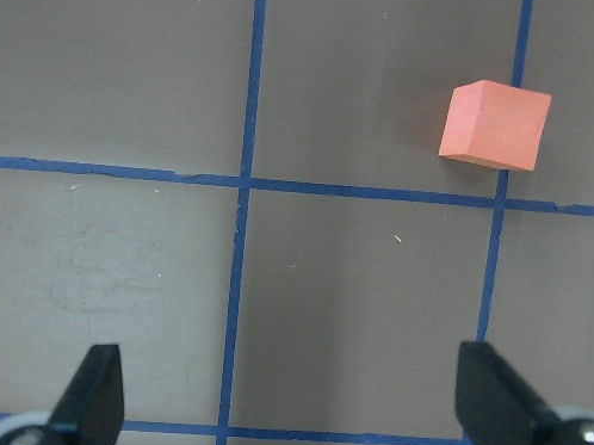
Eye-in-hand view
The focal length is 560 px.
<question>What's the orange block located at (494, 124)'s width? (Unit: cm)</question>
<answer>It's about 8 centimetres across.</answer>
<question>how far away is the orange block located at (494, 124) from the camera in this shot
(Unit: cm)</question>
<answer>It's 45 centimetres away.</answer>
